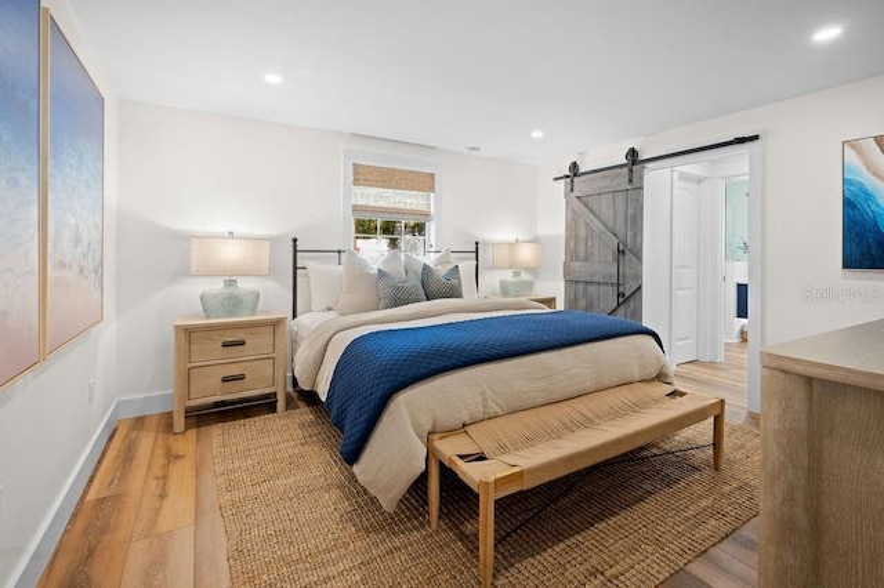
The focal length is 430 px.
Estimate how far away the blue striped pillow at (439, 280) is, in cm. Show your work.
Edges: (421, 282), (461, 282)
Real size ≈ 32.6 cm
Size in the image = 461 - 421 = 40 px
Depth = focal length × real size / size in the image = 430 × 32.6 / 40 = 350.4 cm
